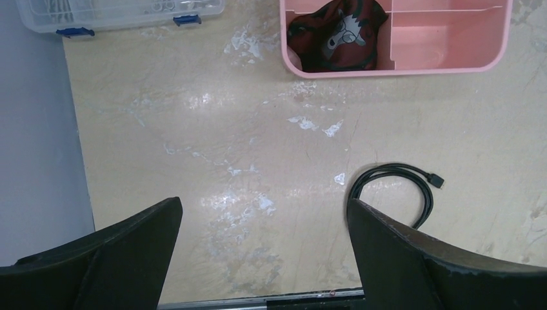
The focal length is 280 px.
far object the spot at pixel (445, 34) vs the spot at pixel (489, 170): The spot at pixel (489, 170).
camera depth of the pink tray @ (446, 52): 35.9 centimeters.
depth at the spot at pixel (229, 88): 35.0 centimeters.
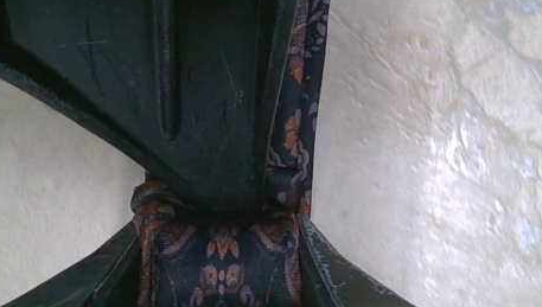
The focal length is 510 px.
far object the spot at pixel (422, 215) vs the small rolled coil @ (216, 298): The spot at pixel (422, 215).
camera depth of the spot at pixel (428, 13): 17.4 centimeters.
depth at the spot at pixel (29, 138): 16.0 centimeters.
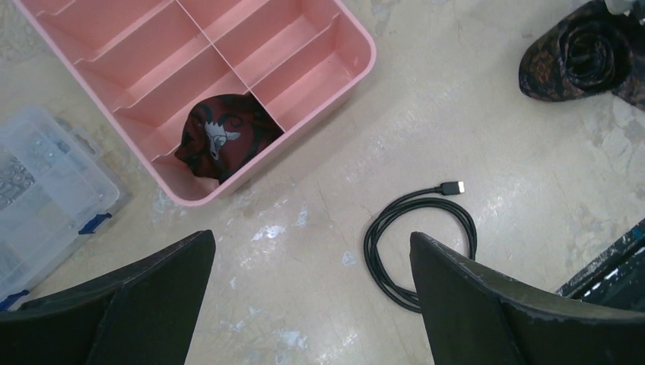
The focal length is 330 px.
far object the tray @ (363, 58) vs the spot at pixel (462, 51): The spot at pixel (462, 51).
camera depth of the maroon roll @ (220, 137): 29.7 centimeters.
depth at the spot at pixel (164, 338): 10.1 centimeters.
